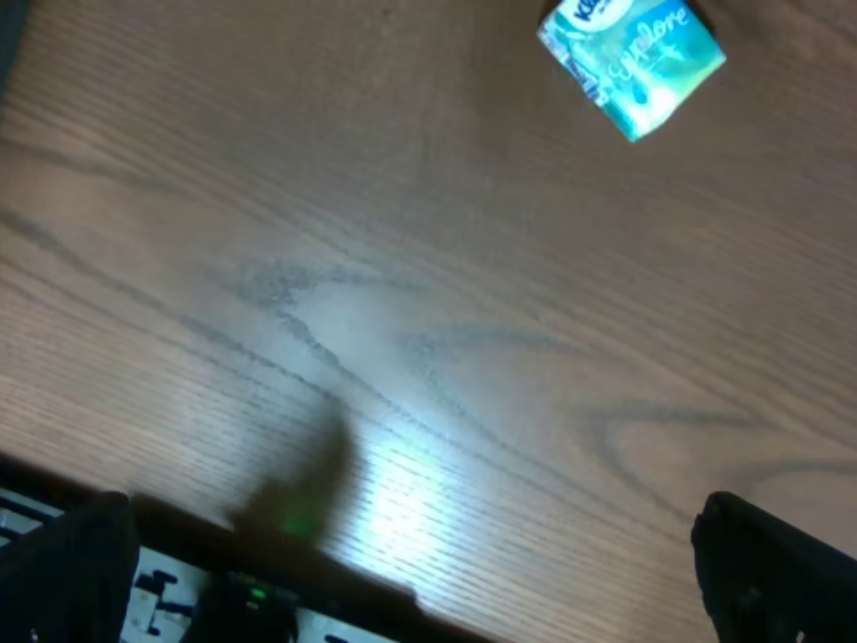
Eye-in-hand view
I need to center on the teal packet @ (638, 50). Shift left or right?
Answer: right
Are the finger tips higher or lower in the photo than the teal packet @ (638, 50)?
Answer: lower
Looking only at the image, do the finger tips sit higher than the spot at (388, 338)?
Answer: no
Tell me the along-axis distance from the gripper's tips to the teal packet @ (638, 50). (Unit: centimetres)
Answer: 22.6
